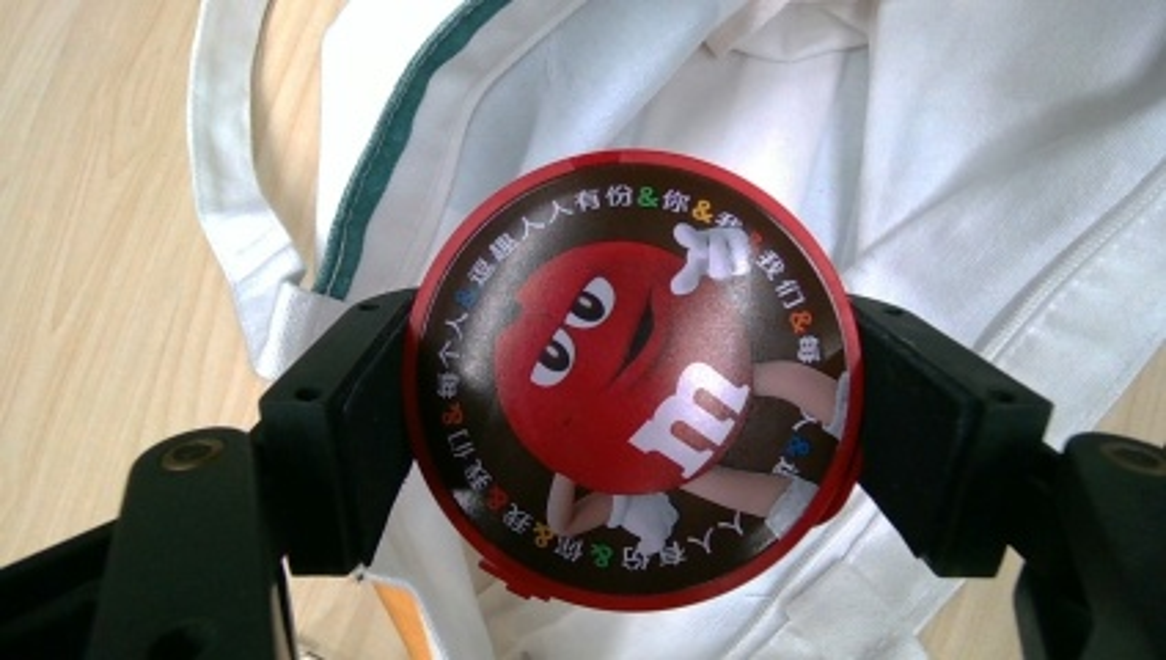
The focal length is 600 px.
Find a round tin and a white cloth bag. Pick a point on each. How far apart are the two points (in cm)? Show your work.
Round tin: at (633, 367), depth ≈ 7.4 cm
White cloth bag: at (944, 125), depth ≈ 19.8 cm
Gap across the image ≈ 13.6 cm
Depth gap = 19.8 - 7.4 = 12.4 cm
Straight-line distance = √(gap across the image² + depth gap²) = √(13.6² + 12.4²) = 18.4 cm
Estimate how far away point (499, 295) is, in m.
0.076
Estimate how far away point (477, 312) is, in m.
0.077
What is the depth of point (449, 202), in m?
0.197
